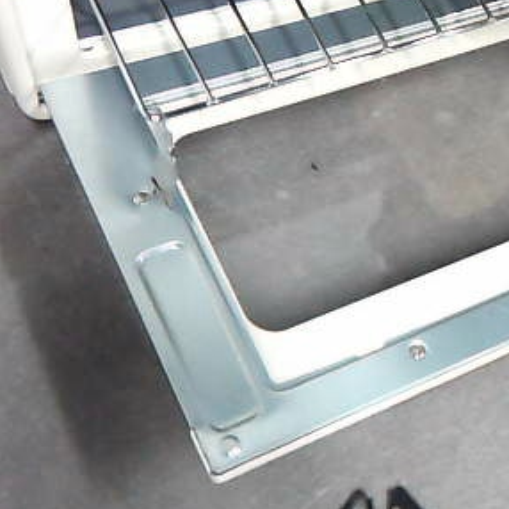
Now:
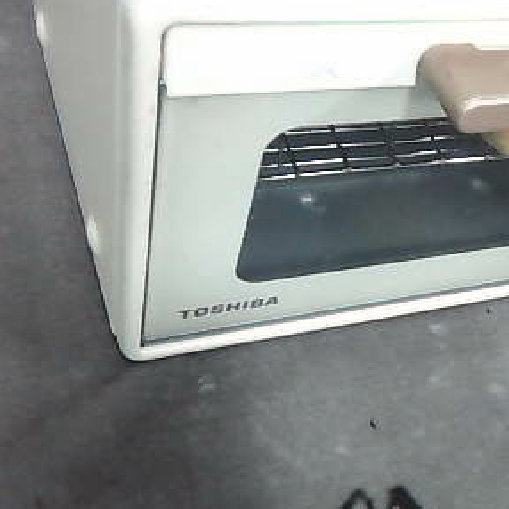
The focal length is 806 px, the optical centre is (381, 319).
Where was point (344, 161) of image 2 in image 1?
out of view
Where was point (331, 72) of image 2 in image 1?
out of view
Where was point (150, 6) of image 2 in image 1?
out of view
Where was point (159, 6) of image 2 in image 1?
out of view
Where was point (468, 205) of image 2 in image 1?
out of view
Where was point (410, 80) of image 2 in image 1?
out of view
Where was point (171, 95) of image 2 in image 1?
out of view
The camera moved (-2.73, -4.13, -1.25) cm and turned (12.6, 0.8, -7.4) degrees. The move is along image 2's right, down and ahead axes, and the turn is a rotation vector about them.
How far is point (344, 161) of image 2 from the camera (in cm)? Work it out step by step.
Match in image 1: out of view, so can't triangulate
Estimated depth ≈ 43.5 cm
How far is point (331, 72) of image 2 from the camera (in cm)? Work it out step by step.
Match in image 1: out of view, so can't triangulate
Estimated depth ≈ 22.9 cm
